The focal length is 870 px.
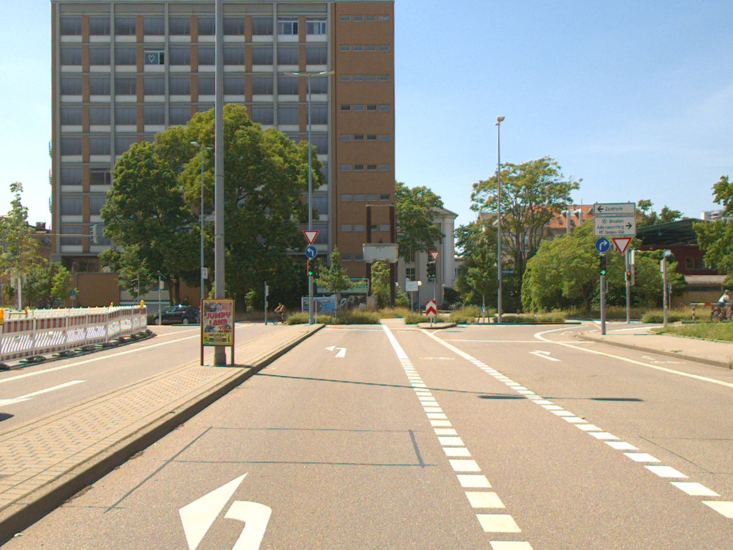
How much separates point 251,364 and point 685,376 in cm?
915

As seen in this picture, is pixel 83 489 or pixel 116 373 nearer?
pixel 83 489

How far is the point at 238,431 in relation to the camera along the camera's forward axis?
986 cm

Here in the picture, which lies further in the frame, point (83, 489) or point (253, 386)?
point (253, 386)

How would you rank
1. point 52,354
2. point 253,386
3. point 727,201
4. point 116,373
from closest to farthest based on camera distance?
1. point 253,386
2. point 116,373
3. point 52,354
4. point 727,201

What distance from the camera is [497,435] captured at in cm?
991

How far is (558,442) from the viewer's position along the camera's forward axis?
9540mm

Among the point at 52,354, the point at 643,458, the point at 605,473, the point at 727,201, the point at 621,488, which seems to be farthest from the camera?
the point at 727,201

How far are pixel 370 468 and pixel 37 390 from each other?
28.2ft

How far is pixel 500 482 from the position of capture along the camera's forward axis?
7.38 meters

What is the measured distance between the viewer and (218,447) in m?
8.99

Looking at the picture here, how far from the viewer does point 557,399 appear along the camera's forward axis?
13.8 meters

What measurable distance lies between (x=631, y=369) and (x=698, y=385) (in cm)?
388

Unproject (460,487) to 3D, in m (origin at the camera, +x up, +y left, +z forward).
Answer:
(-1.67, -0.77, 7.18)

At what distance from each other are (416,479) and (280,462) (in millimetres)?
1388

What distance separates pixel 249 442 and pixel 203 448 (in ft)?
1.77

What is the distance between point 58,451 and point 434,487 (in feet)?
11.0

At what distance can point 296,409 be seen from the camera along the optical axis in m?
12.0

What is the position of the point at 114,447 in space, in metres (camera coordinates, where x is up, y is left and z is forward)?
(-1.52, 2.34, 8.06)

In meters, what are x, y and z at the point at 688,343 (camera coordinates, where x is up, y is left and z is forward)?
(-2.16, -10.58, 28.71)

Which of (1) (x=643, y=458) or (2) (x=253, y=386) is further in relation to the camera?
(2) (x=253, y=386)

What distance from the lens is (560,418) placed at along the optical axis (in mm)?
11563

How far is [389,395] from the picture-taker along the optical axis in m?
13.9
